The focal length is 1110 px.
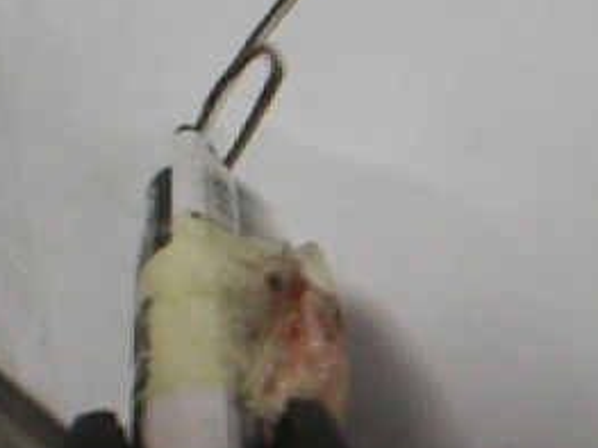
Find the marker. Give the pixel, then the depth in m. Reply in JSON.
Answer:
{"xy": [196, 333], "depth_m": 0.125}

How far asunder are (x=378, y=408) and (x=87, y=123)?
8.3 cm

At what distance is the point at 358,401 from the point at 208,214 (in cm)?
5.2

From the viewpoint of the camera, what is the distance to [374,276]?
188 mm

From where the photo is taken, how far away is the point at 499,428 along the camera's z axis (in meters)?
0.179

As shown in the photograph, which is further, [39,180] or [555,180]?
[39,180]

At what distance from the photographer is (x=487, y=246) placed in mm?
175

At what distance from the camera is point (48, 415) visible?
24.3 cm

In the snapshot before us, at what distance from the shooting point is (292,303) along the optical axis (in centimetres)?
14.3

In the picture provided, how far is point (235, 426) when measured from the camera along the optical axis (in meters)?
0.112

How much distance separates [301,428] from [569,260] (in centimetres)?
7.2

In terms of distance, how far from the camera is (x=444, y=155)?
17.7cm

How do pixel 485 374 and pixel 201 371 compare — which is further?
pixel 485 374

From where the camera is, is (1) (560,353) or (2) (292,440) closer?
(2) (292,440)

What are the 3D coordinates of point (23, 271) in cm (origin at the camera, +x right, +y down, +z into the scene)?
(-6.1, 1.1, 24.3)

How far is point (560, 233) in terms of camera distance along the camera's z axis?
0.168 metres

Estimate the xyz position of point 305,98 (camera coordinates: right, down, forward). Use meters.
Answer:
(0.001, -0.022, 0.191)
